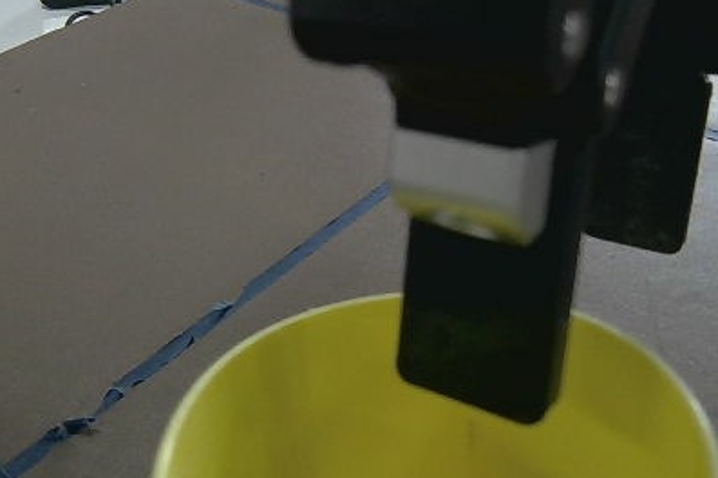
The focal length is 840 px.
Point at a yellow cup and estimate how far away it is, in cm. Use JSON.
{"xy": [304, 462], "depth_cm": 13.1}
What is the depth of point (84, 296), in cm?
43.7
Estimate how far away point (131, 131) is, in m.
0.58
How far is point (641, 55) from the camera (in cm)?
15.9
